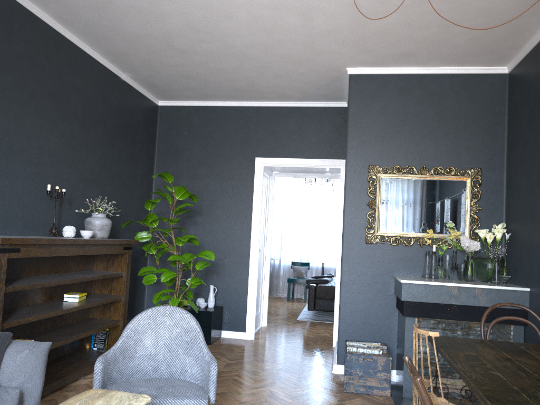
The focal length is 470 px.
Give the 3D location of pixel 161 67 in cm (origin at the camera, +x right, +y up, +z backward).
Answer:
(-115, 151, -495)

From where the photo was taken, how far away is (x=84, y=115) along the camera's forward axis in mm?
4514

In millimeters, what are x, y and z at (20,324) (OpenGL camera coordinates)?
(-1688, -771, -3161)

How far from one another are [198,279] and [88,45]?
8.20ft

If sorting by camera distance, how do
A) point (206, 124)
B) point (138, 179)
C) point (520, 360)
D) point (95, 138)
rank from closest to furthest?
point (520, 360)
point (95, 138)
point (138, 179)
point (206, 124)

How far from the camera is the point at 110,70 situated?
4956mm

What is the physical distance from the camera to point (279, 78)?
510 cm

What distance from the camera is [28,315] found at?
333 cm

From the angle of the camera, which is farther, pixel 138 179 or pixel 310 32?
pixel 138 179

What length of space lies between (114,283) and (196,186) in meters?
1.84

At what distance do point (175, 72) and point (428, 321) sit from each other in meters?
3.64

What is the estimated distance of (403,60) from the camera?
4.42 m

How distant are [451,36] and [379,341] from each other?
2796mm

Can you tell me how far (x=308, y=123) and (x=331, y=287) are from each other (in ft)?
9.47

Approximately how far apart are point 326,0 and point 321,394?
3073 millimetres

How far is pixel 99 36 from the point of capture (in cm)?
423

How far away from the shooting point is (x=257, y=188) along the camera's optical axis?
5.90 metres

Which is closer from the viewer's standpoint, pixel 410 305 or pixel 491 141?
pixel 410 305

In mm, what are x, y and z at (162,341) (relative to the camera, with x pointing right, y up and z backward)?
(-636, -779, -2770)

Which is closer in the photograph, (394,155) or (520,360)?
(520,360)

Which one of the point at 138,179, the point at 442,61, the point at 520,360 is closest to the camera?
the point at 520,360

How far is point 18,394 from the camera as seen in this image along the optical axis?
2.39 m

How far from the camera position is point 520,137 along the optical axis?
407 centimetres
